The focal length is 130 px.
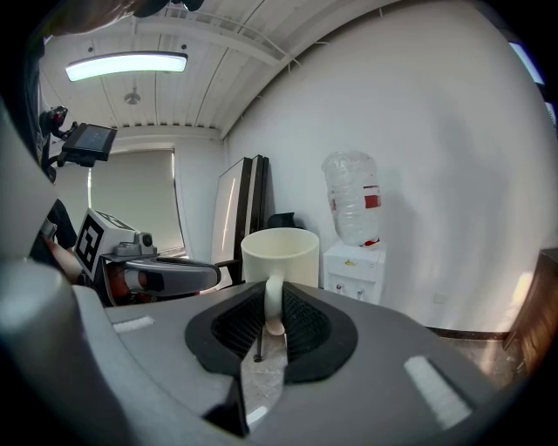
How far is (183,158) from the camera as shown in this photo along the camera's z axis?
186.7cm

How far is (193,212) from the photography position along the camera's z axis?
203.0 cm

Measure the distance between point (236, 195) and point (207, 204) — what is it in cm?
109.6

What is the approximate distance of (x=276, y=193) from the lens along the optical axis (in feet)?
4.765

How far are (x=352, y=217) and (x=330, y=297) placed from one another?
56.3 cm

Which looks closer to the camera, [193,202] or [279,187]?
[279,187]

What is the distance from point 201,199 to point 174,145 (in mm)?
1105

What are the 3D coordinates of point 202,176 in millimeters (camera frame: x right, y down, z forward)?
(-1332, -796, 2089)

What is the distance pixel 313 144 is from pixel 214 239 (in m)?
1.712

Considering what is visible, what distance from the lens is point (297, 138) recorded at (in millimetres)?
1142

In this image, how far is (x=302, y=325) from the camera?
7.3 cm

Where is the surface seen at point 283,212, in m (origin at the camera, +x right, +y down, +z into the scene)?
(0.062, -0.089, 1.405)

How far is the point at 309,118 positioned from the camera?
1008 millimetres

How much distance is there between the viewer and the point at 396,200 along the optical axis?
64.0cm

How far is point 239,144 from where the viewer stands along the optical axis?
6.249 feet

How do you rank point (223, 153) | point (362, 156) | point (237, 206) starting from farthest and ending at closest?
point (223, 153), point (237, 206), point (362, 156)

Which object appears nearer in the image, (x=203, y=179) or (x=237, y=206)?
(x=237, y=206)

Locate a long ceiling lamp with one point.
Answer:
[127,64]
